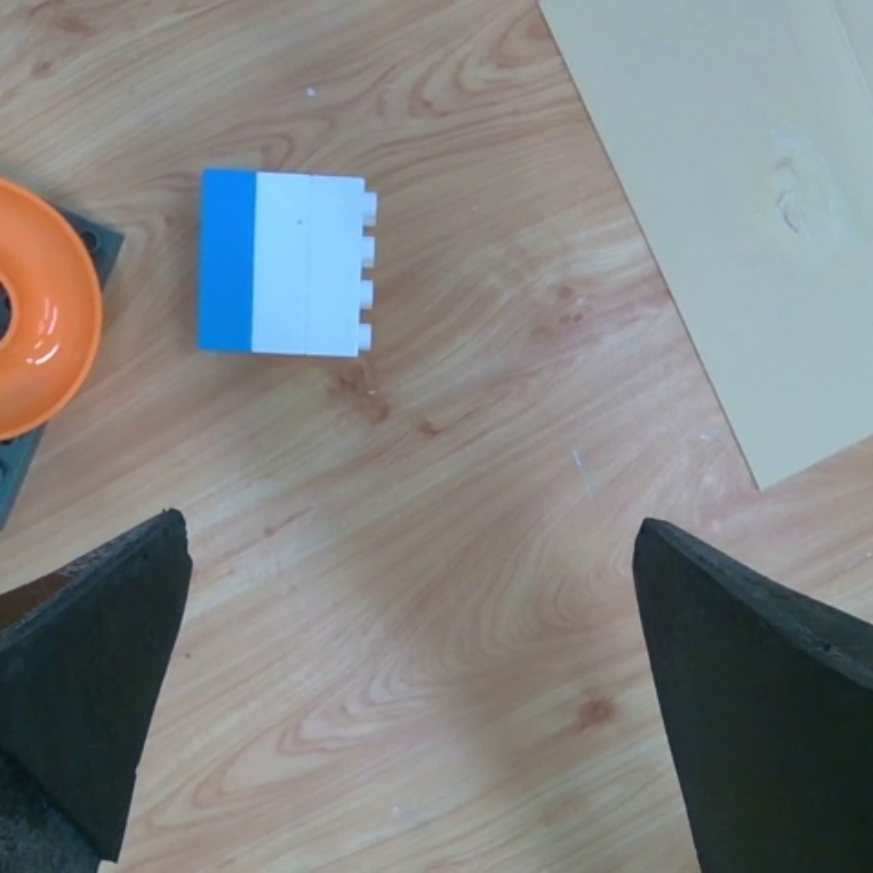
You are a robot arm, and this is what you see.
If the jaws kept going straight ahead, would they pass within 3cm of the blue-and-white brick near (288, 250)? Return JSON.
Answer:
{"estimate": false}
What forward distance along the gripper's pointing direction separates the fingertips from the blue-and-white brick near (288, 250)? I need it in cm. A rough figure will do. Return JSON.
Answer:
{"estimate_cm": 15}
